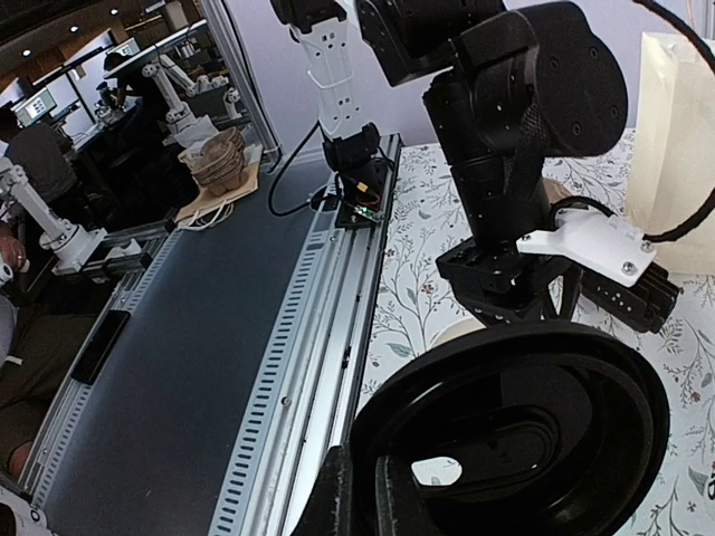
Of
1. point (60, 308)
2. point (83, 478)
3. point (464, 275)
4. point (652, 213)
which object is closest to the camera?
point (464, 275)

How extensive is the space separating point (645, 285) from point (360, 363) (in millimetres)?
334

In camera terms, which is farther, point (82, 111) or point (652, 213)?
point (82, 111)

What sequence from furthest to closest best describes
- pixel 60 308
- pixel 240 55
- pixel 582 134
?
pixel 60 308
pixel 240 55
pixel 582 134

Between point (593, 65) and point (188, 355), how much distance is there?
56.9cm

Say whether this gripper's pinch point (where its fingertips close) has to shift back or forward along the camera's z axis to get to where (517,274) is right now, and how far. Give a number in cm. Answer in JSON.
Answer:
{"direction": "forward", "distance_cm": 11.3}

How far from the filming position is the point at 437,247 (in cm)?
53.1

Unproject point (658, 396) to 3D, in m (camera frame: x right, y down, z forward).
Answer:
(0.076, 0.033, 0.072)

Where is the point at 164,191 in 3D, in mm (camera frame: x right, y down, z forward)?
(-1737, -661, 3066)

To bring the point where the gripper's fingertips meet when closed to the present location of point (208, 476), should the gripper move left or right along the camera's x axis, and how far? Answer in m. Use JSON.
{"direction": "left", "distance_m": 0.175}

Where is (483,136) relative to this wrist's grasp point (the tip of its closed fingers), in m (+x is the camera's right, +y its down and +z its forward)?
(0.060, -0.116, 0.082)

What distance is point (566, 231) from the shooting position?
0.626ft

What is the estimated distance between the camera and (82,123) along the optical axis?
2.834m

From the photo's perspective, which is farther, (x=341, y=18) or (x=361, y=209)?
(x=361, y=209)

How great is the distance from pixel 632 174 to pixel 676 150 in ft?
0.441

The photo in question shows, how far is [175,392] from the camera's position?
1.542 feet

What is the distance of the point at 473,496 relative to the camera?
9.8 centimetres

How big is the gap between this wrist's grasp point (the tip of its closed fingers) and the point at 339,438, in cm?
30.9

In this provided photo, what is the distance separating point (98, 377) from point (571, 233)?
697mm

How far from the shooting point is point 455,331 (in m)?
0.426

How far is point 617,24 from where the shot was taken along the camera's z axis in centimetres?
52.0

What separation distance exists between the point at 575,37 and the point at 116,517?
0.619 metres

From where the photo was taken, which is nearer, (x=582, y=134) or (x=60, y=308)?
(x=582, y=134)

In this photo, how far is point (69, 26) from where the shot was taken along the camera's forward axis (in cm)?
268.7

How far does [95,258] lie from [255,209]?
1.582 ft

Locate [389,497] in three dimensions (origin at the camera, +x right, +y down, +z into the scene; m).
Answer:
(0.006, 0.047, 0.068)

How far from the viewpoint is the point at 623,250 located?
16.3cm
